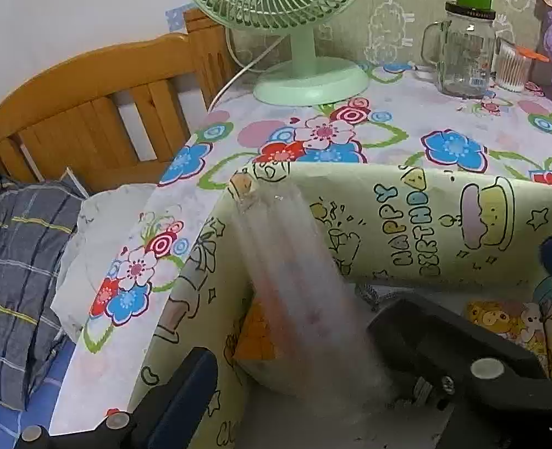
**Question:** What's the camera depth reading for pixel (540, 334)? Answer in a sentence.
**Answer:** Along the camera's viewing axis, pixel (540, 334) is 0.138 m out.

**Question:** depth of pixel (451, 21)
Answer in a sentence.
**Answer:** The distance between the lens and pixel (451, 21) is 0.356 m.

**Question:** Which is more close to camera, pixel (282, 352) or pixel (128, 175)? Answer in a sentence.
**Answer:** Checking pixel (282, 352) against pixel (128, 175), the one with less depth is pixel (282, 352).

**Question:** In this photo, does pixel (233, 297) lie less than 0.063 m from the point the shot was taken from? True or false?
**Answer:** false

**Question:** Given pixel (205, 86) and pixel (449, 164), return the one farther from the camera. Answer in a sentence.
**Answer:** As for pixel (205, 86) and pixel (449, 164), the farther away is pixel (205, 86).

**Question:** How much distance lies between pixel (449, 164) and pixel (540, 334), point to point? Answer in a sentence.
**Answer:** Taking depth into account, pixel (449, 164) and pixel (540, 334) are 0.209 m apart.

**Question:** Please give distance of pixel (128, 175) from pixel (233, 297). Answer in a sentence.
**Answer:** The 3D distance between pixel (128, 175) and pixel (233, 297) comes to 0.752 m.

